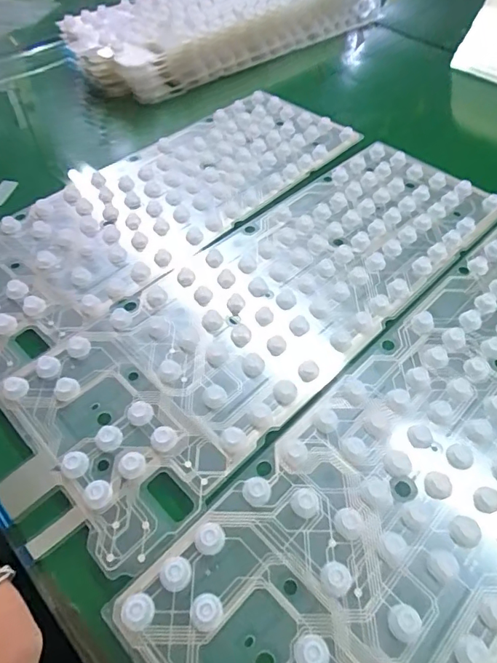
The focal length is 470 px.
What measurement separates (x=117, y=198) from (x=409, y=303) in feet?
0.698

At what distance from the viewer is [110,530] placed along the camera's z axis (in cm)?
20.4

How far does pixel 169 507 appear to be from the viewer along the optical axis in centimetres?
21.1

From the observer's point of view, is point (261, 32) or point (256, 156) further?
point (261, 32)

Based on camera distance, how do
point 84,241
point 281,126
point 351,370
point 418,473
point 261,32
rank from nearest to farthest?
point 418,473 < point 351,370 < point 84,241 < point 281,126 < point 261,32

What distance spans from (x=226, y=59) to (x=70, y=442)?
39.8cm

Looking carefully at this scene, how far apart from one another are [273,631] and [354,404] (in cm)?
10.5

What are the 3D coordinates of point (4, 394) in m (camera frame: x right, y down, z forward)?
(-0.123, 0.031, 0.240)

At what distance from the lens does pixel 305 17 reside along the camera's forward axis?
50.5cm

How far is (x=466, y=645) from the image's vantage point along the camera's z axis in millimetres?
182

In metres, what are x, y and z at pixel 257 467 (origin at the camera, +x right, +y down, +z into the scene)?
(0.004, 0.063, 0.222)

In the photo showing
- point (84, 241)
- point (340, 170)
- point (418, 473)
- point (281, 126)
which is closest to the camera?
point (418, 473)

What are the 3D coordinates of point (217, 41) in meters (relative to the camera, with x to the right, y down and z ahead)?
(-0.029, -0.278, 0.444)

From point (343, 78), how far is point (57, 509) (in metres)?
0.692

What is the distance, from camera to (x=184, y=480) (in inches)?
8.56

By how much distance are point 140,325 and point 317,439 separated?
116mm

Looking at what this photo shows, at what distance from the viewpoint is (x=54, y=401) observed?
0.239 metres

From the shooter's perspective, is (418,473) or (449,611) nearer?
(449,611)

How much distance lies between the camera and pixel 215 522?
206mm

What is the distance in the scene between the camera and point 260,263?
0.980 feet

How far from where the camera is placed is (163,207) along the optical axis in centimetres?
33.1

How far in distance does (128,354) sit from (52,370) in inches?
1.57

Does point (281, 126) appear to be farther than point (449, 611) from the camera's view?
Yes
